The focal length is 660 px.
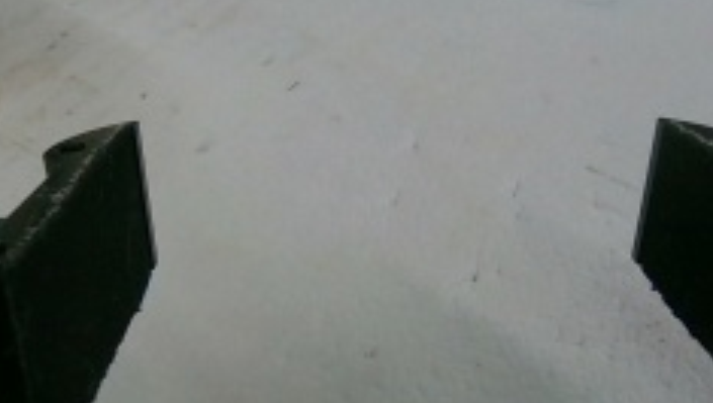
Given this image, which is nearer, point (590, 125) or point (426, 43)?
point (590, 125)

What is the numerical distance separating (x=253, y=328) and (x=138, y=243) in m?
0.045

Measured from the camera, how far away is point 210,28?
21.1 cm

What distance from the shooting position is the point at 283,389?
0.426ft

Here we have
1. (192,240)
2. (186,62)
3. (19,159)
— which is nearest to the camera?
(192,240)

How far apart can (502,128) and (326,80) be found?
5.3 centimetres

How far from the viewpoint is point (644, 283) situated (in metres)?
0.139

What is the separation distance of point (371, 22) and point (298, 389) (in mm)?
122

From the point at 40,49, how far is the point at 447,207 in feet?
0.476

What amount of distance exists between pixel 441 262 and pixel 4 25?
17.6cm

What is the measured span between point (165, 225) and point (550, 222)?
0.091 meters

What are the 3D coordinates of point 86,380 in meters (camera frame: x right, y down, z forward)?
(-0.034, 0.022, 0.082)

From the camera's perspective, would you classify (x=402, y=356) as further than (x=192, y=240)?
No

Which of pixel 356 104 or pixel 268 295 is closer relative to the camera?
pixel 268 295

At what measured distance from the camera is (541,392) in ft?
0.412

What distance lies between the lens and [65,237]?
3.10 inches

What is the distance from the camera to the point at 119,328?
92 mm

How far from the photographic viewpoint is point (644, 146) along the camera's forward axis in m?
0.164

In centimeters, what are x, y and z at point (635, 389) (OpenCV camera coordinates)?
(5.2, 3.5, 12.5)

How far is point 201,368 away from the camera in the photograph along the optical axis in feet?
0.439

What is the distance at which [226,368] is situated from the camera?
13.3cm

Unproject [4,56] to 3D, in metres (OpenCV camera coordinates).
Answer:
(-0.115, -0.048, 0.211)

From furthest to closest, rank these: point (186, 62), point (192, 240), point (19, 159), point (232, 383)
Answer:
point (186, 62) > point (19, 159) > point (192, 240) > point (232, 383)
